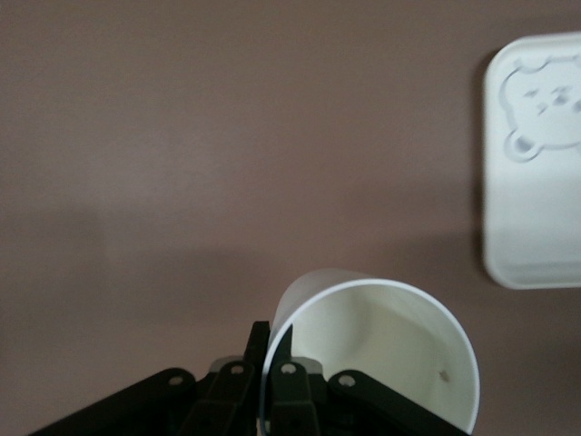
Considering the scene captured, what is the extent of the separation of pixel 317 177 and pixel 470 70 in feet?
0.554

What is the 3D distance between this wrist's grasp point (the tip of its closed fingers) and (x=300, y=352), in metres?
0.039

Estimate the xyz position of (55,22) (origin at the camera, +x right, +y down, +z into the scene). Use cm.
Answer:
(-23.0, -19.3, 33.8)

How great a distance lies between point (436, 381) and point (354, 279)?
0.207ft

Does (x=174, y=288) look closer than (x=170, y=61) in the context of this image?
No

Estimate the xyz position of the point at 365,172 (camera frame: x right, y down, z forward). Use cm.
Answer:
(6.8, -4.7, 33.4)

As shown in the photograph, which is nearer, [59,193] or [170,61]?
[170,61]

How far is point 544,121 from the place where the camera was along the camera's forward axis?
31.5 cm

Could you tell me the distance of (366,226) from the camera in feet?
1.115

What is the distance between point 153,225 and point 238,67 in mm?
175

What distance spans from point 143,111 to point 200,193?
0.096m

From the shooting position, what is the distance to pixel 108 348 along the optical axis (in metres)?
0.374

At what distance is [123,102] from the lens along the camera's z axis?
1.122 feet

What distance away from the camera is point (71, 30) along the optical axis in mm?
337

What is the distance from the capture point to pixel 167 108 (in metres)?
0.340

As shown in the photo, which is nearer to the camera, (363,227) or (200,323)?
(363,227)

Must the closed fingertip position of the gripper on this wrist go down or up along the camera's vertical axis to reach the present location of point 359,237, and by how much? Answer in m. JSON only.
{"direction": "up", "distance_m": 0.047}

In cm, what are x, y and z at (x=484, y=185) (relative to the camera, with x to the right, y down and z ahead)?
(17.8, -3.4, 32.6)

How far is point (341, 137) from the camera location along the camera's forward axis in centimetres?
33.2

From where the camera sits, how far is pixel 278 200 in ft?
1.125

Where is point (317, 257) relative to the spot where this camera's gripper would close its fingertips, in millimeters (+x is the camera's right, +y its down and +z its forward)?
(34, -27, 182)

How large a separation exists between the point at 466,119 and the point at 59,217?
41.3 cm

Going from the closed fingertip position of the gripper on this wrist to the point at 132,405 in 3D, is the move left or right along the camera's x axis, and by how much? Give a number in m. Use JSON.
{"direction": "left", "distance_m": 0.035}

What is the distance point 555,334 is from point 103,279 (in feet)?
1.495

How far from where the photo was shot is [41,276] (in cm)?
37.0
